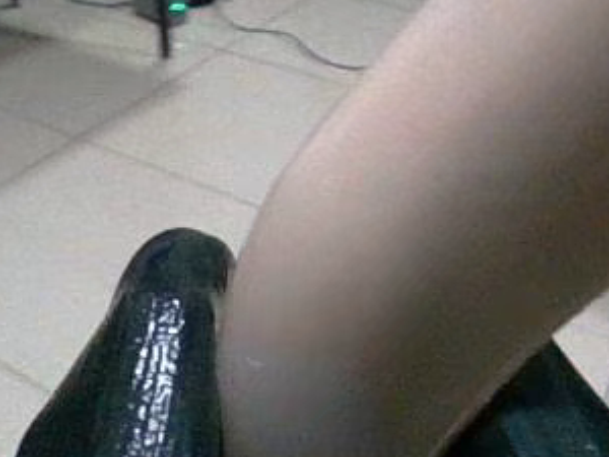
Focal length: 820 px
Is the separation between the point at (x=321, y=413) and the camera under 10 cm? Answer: yep
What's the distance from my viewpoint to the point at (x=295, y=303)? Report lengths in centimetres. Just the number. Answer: 6.1
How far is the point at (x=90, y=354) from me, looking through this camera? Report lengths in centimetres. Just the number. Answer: 6.4
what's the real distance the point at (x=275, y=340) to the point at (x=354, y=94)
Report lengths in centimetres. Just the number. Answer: 2.0
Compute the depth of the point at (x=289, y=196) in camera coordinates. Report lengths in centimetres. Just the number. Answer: 6.4
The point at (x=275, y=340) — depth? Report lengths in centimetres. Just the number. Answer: 6.3
